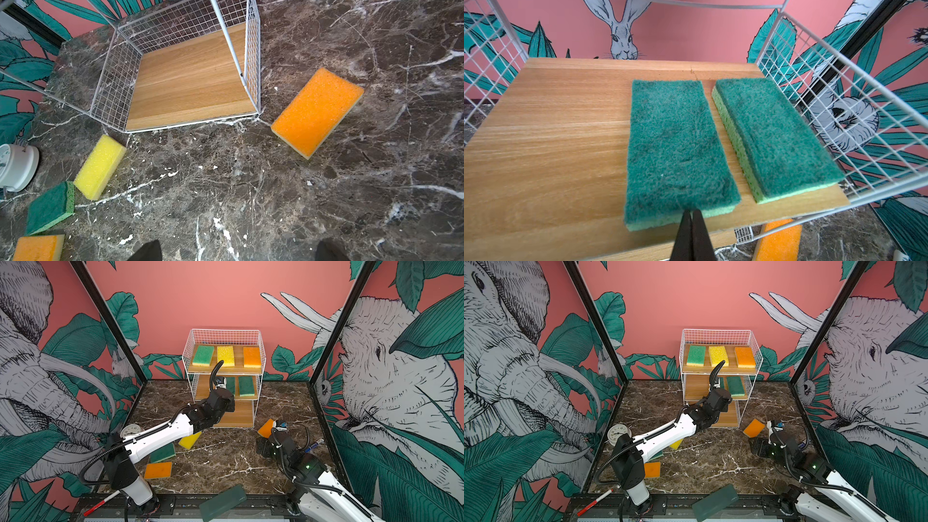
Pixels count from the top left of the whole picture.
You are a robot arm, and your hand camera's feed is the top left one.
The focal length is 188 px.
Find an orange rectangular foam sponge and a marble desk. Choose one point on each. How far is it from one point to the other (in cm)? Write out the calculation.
Orange rectangular foam sponge: at (315, 111), depth ≈ 27.1 cm
Marble desk: at (261, 204), depth ≈ 27.6 cm
Offset across the image ≈ 14.9 cm
Depth offset = 27.6 - 27.1 = 0.5 cm
Total distance = √(offset across the image² + depth offset²) = √(14.9² + 0.5²) = 14.9 cm
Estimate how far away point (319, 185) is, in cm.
25.8
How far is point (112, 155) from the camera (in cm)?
38.7
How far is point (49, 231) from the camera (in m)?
0.413
